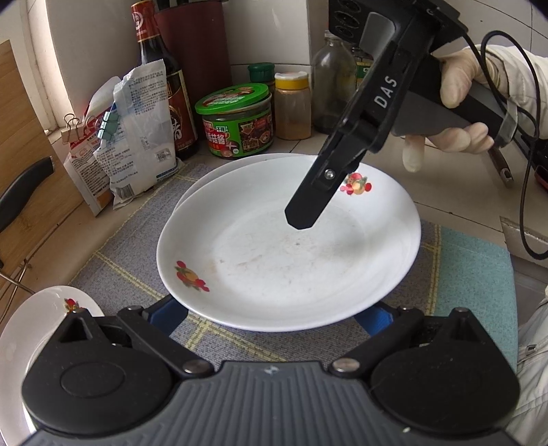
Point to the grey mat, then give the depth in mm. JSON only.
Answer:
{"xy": [130, 254], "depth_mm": 228}

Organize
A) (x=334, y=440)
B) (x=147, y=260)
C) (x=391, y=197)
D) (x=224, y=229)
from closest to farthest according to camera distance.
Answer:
(x=334, y=440)
(x=391, y=197)
(x=224, y=229)
(x=147, y=260)

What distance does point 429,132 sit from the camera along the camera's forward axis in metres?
0.142

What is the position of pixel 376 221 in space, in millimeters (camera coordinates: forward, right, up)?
(165, 72, 5)

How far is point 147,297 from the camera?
19.3 cm

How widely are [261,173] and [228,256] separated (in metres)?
0.083

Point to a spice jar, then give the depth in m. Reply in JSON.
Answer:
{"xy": [292, 106], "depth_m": 0.327}

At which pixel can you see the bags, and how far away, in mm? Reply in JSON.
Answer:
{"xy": [137, 137], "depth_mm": 261}

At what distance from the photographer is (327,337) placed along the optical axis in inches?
6.37

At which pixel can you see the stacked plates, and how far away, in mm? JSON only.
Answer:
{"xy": [288, 254], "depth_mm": 172}

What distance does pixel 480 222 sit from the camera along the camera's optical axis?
220mm

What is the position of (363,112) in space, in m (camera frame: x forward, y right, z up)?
(0.091, 0.038, 0.047)

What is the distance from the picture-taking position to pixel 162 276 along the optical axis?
0.123 meters

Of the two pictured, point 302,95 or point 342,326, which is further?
point 302,95

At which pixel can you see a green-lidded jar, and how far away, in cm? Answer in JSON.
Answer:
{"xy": [236, 120], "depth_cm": 28.9}

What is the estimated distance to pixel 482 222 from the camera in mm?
219

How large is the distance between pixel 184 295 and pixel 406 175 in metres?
0.289

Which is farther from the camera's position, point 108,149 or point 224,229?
point 108,149

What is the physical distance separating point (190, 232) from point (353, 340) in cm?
13.5

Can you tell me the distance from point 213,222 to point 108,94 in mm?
253

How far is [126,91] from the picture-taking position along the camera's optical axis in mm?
228

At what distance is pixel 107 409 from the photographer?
3.6 cm
